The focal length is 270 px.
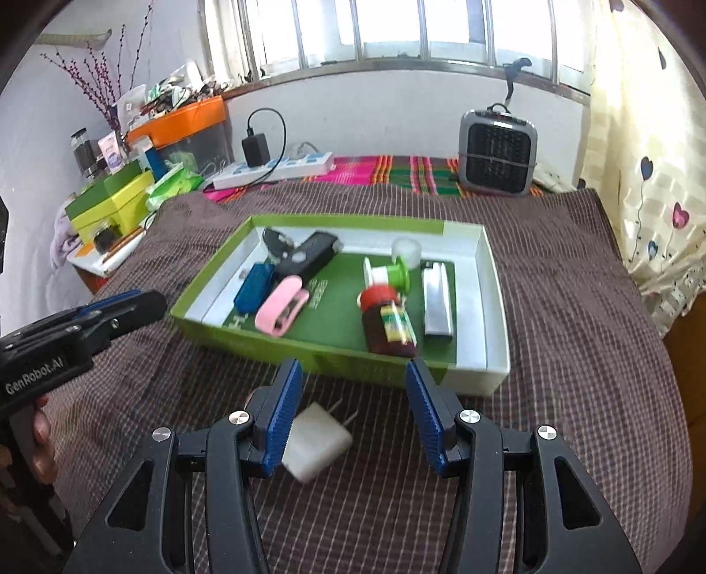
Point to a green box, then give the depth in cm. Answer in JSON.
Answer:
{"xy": [309, 353], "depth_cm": 15.5}

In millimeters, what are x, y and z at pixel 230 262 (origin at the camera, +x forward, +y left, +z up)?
(251, 120, 34)

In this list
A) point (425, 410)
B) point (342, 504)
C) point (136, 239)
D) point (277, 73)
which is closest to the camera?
point (425, 410)

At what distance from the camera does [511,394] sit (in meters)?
0.152

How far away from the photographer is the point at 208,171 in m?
0.596

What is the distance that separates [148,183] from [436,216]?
64.2 centimetres

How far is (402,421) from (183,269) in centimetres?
28.7

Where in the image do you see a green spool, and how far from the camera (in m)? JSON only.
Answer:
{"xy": [397, 274], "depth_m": 0.201}

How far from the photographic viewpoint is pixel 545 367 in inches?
5.66

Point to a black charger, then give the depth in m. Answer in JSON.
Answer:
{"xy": [256, 150], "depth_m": 0.457}

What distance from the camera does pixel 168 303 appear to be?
0.249 metres

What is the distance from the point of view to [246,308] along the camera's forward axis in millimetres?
212

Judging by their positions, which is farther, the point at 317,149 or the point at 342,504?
the point at 317,149

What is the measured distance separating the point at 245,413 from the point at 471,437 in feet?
0.235

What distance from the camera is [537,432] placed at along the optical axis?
0.063 meters

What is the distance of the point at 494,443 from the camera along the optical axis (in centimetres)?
6.2

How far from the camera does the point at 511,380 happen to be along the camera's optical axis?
158 mm

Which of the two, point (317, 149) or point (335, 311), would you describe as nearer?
point (335, 311)

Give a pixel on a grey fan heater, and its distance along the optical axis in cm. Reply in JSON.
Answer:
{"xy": [497, 152], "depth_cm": 30.3}

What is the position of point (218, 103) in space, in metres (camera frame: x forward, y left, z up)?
(0.511, 0.346, 0.500)

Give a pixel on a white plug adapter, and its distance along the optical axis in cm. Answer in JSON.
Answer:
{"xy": [316, 442], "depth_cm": 13.2}

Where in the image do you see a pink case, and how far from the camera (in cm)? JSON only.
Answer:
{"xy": [283, 309], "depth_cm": 19.0}

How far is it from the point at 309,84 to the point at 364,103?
0.140m
